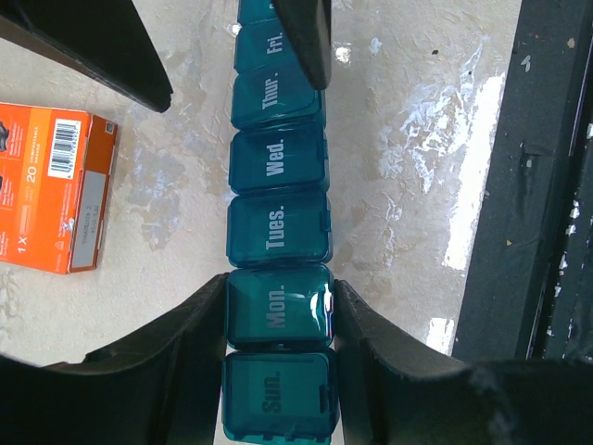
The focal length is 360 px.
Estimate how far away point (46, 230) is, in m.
0.22
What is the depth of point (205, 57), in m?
0.22
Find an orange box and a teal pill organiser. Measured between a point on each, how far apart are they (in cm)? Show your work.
Orange box: pixel (56, 152), depth ≈ 21.5 cm
Teal pill organiser: pixel (283, 229), depth ≈ 13.2 cm
Difference across the image ≈ 14.8 cm
Depth difference = 21.5 - 13.2 = 8.3 cm
Straight-line distance = √(difference across the image² + depth difference²) = √(14.8² + 8.3²) = 17.0 cm
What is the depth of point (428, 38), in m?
0.20
